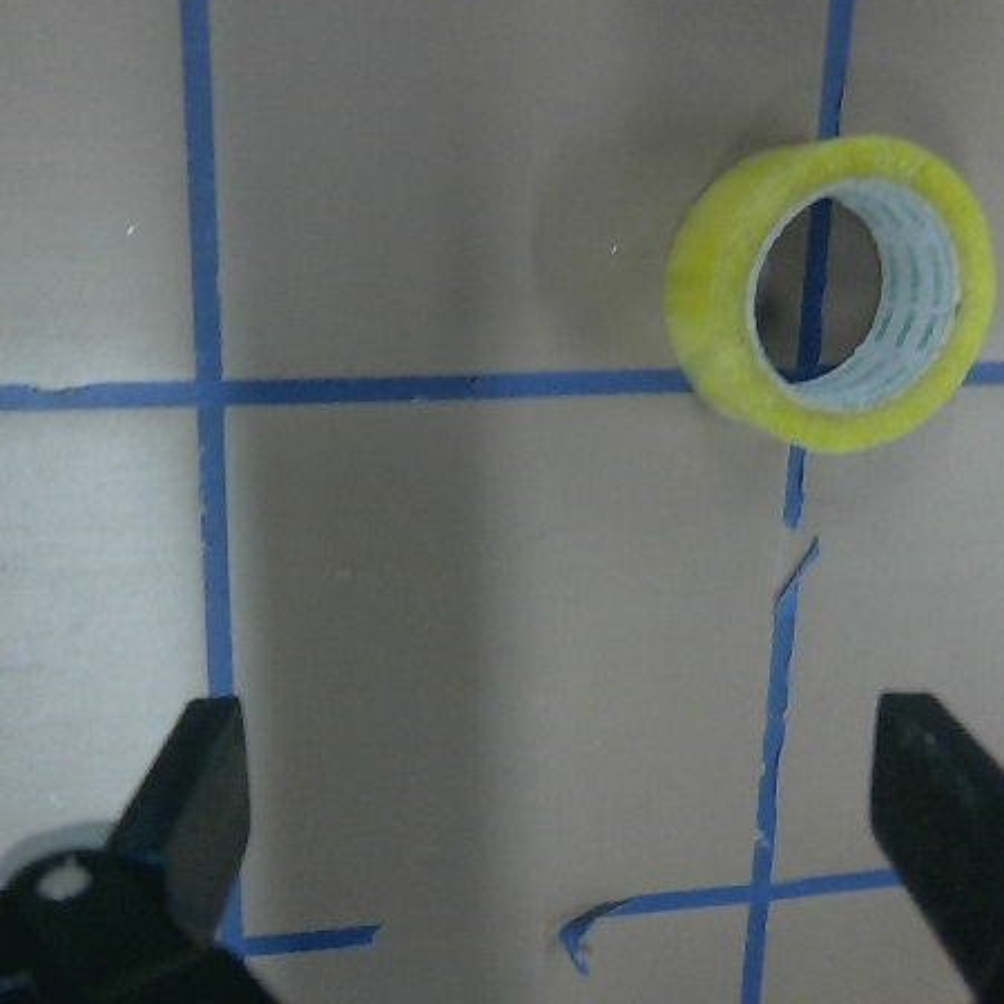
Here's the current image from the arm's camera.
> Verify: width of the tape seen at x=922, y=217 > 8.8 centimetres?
yes
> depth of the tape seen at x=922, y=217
37.7 centimetres
